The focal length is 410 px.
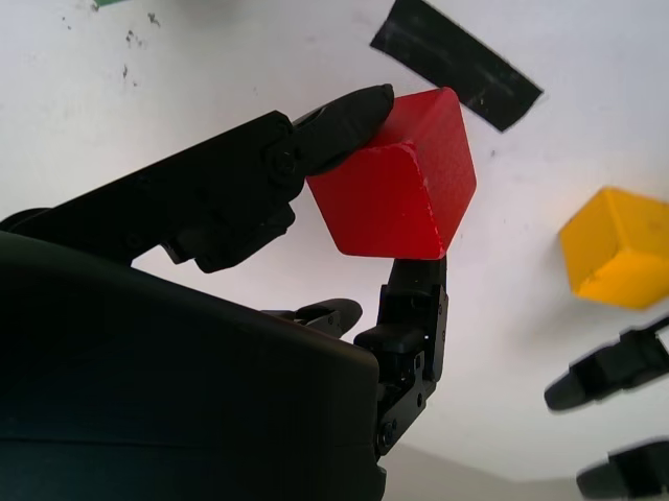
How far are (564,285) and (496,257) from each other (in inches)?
2.46

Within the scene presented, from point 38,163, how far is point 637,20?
37.6 cm

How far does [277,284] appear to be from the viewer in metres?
0.378

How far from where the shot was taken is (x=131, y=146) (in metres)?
0.276

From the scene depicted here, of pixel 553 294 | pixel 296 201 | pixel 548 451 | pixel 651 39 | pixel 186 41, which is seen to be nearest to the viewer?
pixel 651 39

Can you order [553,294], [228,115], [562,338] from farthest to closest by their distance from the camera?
[562,338]
[553,294]
[228,115]

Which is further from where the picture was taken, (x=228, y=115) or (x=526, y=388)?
(x=526, y=388)

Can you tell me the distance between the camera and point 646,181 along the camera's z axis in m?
0.229

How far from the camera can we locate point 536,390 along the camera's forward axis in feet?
1.539

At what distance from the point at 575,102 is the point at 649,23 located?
0.132 ft

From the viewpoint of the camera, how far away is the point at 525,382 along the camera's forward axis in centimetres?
45.6

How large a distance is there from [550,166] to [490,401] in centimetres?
37.3

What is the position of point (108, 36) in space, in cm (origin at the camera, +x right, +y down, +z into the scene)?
(-12.5, -11.5, 21.6)

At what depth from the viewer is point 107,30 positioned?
21.4 cm

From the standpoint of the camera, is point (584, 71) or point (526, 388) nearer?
point (584, 71)

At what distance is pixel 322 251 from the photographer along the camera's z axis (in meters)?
0.329

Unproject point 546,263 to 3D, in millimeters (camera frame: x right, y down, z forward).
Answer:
(147, 9, 297)

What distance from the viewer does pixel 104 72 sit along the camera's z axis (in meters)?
0.234

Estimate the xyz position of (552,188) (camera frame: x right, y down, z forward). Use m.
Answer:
(0.125, -0.038, 0.244)

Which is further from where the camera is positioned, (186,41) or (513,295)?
(513,295)

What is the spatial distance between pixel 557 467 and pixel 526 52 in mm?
731

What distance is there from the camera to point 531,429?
1.866 ft

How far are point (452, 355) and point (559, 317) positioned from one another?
0.404 feet
